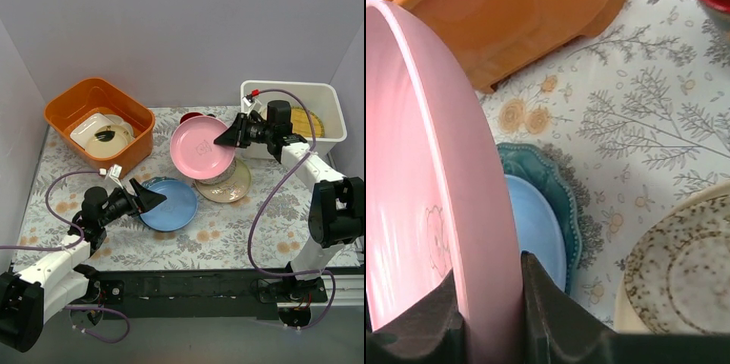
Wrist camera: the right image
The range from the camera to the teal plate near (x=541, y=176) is 379 millimeters.
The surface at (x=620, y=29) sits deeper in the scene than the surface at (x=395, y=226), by 158 millimeters.
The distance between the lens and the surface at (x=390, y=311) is 230 millimeters.
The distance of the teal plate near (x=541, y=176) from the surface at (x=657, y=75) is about 128 millimeters.
